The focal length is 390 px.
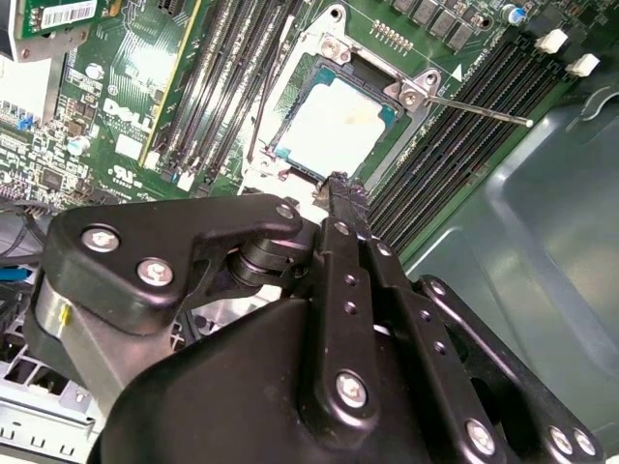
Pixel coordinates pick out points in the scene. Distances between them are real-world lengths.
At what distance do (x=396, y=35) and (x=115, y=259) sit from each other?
0.17 metres

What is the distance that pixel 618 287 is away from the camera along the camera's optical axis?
5.29 inches

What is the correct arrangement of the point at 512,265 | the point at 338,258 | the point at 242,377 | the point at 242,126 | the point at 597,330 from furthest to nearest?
the point at 242,126, the point at 512,265, the point at 597,330, the point at 338,258, the point at 242,377

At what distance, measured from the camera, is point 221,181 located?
228 mm

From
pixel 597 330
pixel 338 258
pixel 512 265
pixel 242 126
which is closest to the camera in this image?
pixel 338 258

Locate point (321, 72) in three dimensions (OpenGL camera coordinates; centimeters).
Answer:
(0.7, 7.6, -18.5)

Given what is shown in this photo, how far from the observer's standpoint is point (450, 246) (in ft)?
0.74

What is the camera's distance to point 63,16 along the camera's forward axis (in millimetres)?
135

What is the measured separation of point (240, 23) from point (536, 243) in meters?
0.17

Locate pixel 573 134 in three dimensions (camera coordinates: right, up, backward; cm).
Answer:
(12.8, 4.6, -18.4)

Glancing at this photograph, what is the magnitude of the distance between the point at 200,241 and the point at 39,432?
252mm

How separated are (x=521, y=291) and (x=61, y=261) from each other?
0.564ft

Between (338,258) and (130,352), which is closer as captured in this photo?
(130,352)

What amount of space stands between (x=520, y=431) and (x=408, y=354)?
3.0 centimetres

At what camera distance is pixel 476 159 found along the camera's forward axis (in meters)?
0.21

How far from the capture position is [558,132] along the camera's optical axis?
7.58 inches

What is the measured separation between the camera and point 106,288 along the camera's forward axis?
6.5cm

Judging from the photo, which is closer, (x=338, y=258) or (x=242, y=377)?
(x=242, y=377)

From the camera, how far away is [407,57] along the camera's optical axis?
0.606 feet

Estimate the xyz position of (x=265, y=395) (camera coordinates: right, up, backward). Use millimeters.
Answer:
(-7, -27, -62)

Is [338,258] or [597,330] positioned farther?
[597,330]

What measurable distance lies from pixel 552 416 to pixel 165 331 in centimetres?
8.5

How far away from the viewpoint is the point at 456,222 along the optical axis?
0.753 ft
